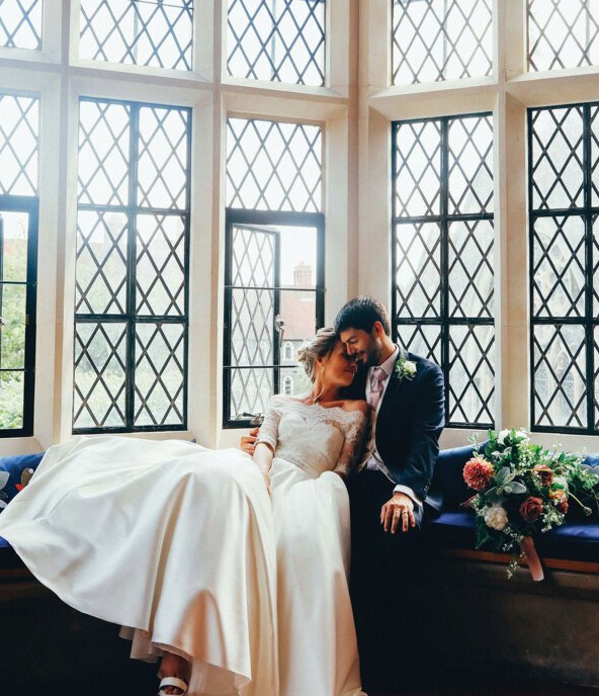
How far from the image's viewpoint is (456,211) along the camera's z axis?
15.8 feet

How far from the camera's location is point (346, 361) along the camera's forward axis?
163 inches

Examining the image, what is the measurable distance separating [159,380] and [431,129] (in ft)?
7.39

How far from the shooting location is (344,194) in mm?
4926

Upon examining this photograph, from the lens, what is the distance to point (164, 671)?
3.09 metres

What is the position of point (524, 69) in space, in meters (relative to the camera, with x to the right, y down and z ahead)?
(1.31, -1.62, 4.63)

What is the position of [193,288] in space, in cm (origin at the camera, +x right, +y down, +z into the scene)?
(-63, -35, 478)

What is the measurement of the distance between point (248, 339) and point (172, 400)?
0.58 m

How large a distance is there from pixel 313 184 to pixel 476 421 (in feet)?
5.85

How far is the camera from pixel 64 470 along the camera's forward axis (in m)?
3.73

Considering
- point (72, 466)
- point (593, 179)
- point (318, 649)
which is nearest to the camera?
point (318, 649)

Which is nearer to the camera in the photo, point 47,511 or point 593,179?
point 47,511

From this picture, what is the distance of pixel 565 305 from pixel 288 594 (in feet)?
7.90

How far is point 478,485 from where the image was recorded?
12.3 ft

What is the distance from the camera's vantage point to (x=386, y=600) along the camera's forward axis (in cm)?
354

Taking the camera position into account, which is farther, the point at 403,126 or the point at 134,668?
the point at 403,126

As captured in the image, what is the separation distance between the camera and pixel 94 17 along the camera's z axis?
4734 millimetres

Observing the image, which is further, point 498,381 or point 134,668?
point 498,381

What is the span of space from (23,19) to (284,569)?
3.45 metres

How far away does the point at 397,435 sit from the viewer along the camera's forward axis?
13.0 feet

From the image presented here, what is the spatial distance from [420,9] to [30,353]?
3.13 m

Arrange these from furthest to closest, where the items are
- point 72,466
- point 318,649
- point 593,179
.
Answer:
point 593,179, point 72,466, point 318,649

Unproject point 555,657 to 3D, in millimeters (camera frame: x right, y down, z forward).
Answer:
(1150, 1385, 3546)
